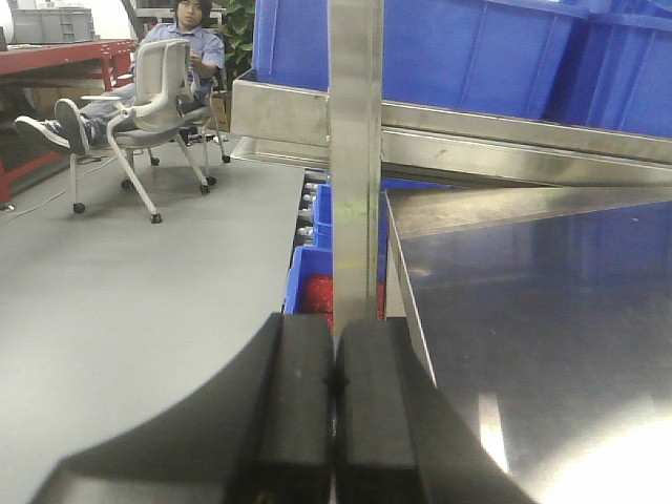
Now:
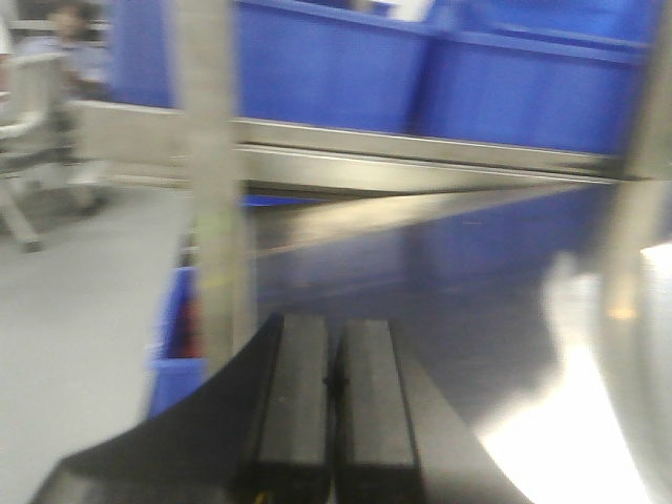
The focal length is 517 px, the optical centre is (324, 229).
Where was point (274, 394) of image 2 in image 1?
on the gripper
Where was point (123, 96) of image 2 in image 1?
[269, 77]
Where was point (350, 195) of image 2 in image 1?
[485, 184]
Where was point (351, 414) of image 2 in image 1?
on the gripper
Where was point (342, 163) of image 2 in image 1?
[480, 149]
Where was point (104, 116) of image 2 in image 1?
[254, 95]
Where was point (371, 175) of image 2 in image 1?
[509, 163]
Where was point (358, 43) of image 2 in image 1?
[505, 25]
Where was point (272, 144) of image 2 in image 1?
[409, 127]
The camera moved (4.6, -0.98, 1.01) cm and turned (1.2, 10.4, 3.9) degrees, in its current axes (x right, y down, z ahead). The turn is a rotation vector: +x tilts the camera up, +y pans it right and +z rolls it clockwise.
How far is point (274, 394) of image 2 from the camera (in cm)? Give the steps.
Same point in image 1: it moves with the camera, so can't triangulate
Depth by eye ~ 8.7 cm
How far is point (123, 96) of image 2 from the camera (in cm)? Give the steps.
Same point in image 1: (269, 77)
Lens distortion: small
Without the rotation = (269, 77) rotated by (-1.2, -10.4, -3.9) degrees = (161, 91)
Disparity in x = 161 - 123 = 38 px
Pixels from centre = 161 - 324 = -163 px
Depth = (focal length * move right - pixels from centre * move ahead) / disparity = (517 * 4.6 - (-163) * 1.01) / 38 = (2378.2 - (-164.63)) / 38 = 2542.83 / 38 = 66.9 cm
